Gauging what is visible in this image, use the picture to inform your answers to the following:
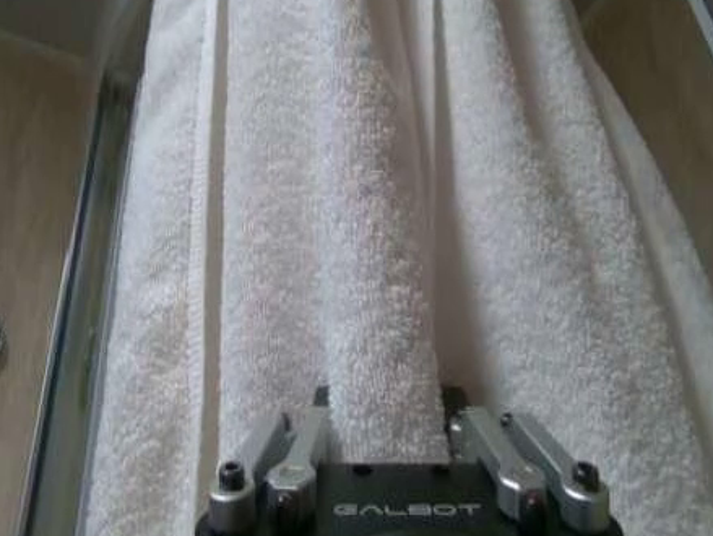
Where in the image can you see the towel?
(358, 158)

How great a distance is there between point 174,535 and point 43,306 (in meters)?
0.801

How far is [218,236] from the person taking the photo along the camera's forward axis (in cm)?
25.5

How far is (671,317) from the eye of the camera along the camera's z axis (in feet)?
0.805

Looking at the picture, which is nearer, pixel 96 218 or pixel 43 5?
pixel 96 218

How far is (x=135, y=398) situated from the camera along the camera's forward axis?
0.240 metres

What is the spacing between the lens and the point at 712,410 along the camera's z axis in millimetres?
231

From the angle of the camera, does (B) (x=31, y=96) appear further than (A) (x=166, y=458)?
Yes

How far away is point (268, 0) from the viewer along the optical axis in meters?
0.281

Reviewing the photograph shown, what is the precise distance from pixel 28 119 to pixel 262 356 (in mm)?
984

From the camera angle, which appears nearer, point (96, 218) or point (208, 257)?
point (208, 257)

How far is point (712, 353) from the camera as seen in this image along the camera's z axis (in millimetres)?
241

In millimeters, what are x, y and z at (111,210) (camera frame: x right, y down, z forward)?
(-258, -46, 554)

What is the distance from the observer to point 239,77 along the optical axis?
27.7 centimetres

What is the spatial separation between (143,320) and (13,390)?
2.355 ft

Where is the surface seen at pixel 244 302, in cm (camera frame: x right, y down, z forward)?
(-4.7, 1.1, 22.1)

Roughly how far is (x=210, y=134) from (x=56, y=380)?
0.297 meters

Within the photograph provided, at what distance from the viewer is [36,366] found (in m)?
0.847
